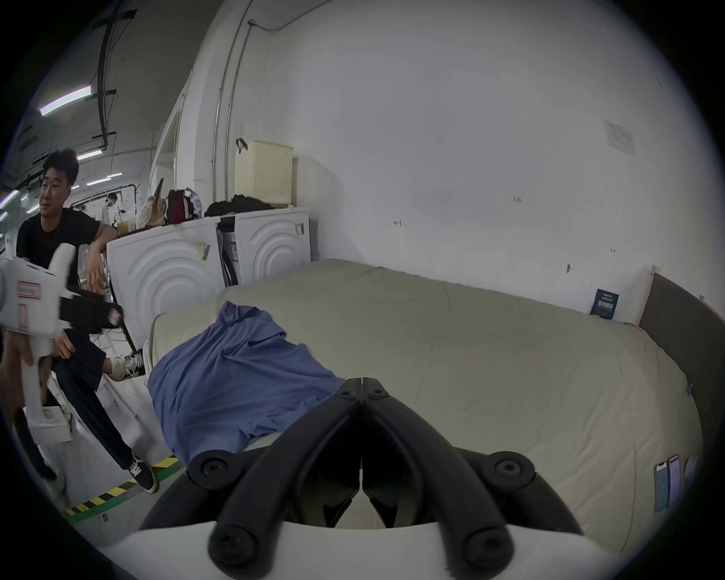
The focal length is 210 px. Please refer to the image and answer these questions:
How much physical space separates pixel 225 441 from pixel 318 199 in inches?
60.62

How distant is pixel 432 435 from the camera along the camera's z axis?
0.200ft

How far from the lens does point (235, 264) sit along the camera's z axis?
3.375ft

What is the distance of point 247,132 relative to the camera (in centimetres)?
151.7

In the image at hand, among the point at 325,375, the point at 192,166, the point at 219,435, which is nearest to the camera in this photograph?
the point at 219,435

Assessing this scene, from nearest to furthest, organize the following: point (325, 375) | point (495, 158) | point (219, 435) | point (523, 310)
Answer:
point (219, 435), point (325, 375), point (523, 310), point (495, 158)

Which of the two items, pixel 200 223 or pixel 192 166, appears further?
pixel 192 166

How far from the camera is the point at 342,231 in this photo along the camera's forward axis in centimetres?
144.9

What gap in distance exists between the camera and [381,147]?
43.61 inches

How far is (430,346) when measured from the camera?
20.79 inches

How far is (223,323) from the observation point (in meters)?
0.57

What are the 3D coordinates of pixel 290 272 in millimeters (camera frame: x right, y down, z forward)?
(-390, -98, 1117)

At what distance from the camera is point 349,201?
4.421 ft

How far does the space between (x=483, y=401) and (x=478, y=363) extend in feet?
0.40

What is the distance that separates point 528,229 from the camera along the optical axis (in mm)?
829

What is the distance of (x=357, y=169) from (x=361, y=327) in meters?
1.08

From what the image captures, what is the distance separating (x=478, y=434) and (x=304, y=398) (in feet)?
1.08

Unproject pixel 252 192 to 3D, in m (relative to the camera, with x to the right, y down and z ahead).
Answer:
(-0.728, -0.643, 1.204)

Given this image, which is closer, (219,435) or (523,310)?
(219,435)

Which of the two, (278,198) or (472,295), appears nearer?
(472,295)

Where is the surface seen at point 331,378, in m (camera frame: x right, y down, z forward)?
(-0.065, 0.187, 0.425)

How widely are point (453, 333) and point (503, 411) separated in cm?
28.6

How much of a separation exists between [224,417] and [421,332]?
1.752 feet
